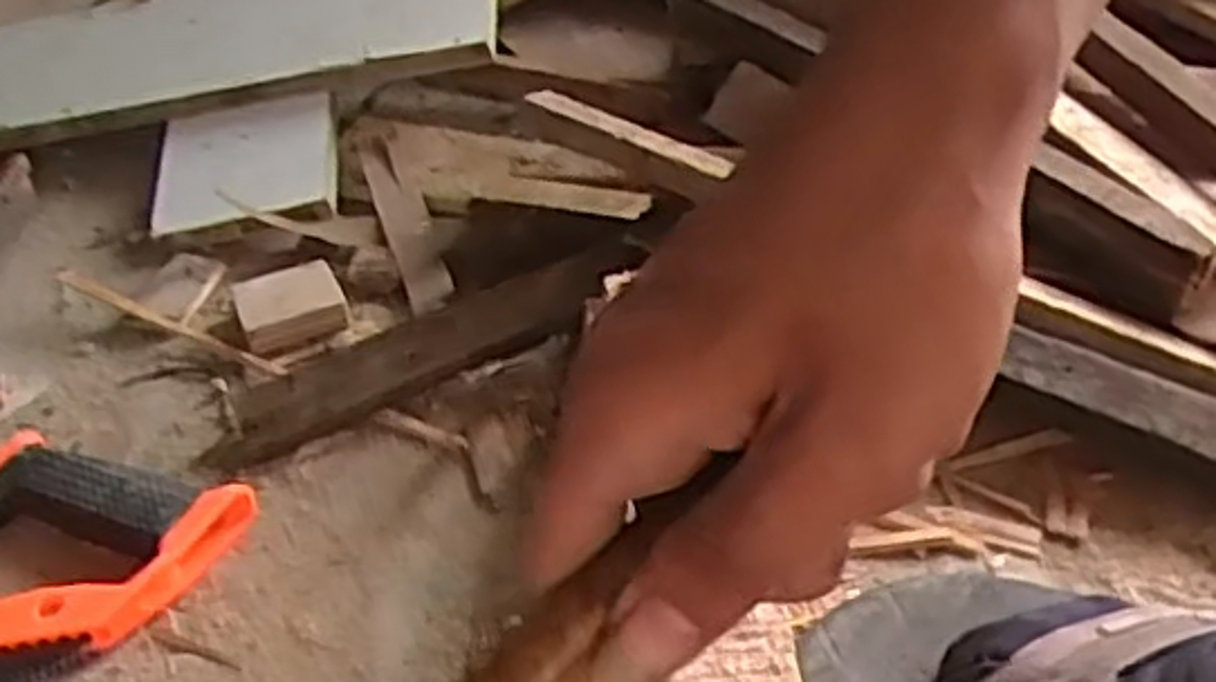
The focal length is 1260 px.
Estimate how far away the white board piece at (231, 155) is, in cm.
72.6
